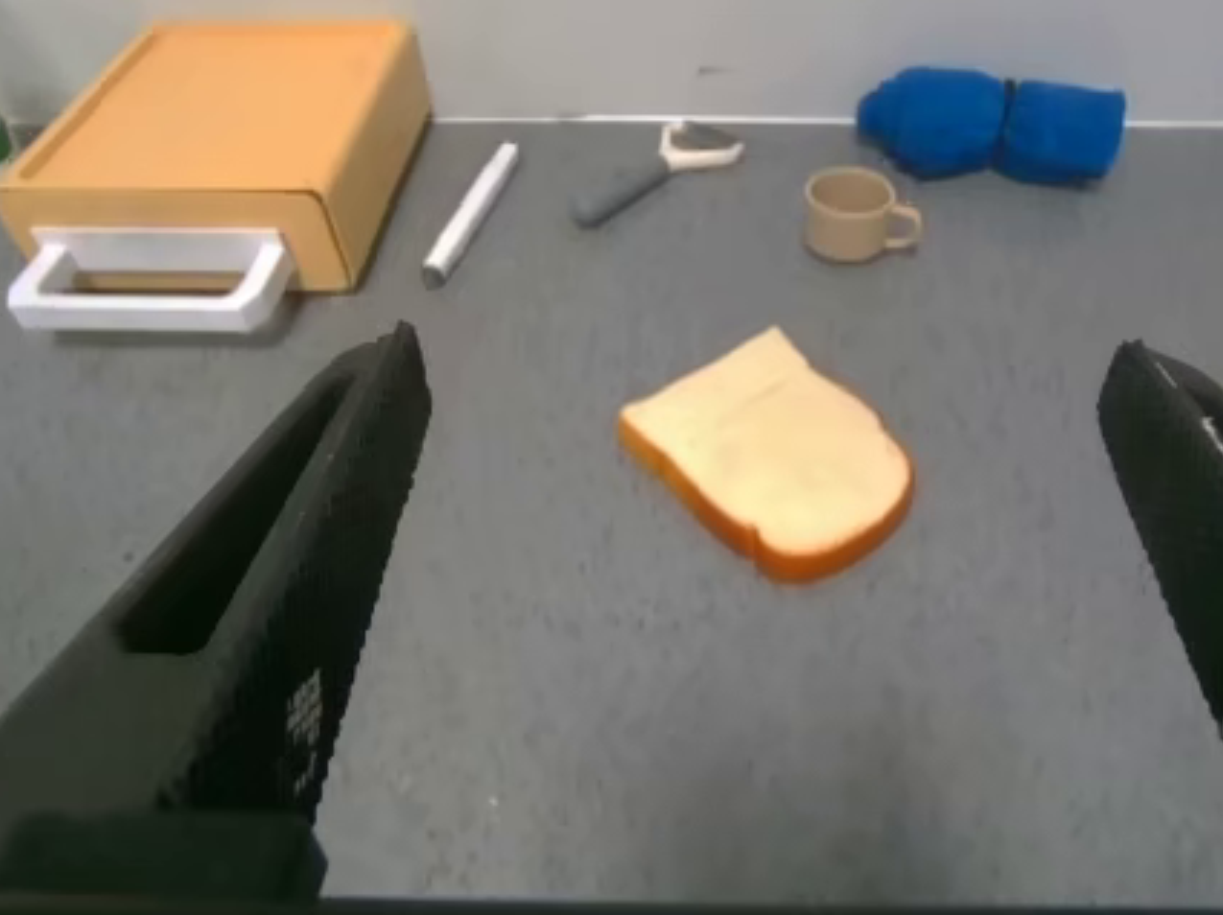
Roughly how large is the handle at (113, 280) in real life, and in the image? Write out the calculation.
Actual size ≈ 15.4 cm
Edge pixels: (15, 280), (289, 280)
Apparent size = 289 − 15 = 274 px
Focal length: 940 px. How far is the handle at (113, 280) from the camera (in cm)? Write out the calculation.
Depth = focal length × actual size / apparent size = 940 × 15.4 / 274 = 52.8 cm
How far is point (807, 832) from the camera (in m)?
0.355
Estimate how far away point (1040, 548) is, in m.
0.438
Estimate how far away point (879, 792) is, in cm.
36.4
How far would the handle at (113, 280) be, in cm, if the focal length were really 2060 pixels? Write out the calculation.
Depth = focal length × actual size / apparent size = 2060 × 15.4 / 274 = 115.8 cm
